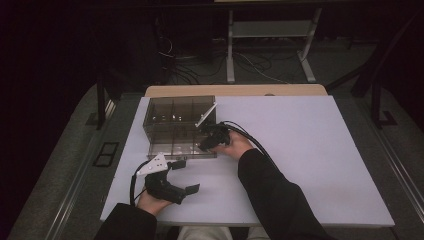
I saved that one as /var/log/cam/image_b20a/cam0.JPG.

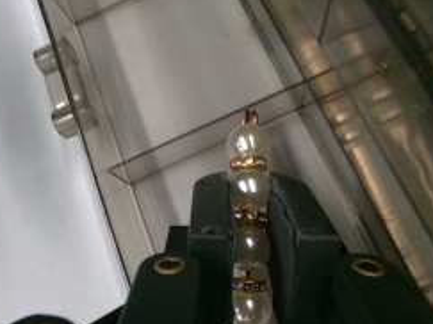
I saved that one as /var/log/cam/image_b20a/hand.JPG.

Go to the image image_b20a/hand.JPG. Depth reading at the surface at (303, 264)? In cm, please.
I'd estimate 6.8cm.
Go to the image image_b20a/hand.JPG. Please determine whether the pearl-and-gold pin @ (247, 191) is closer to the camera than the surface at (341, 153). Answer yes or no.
yes
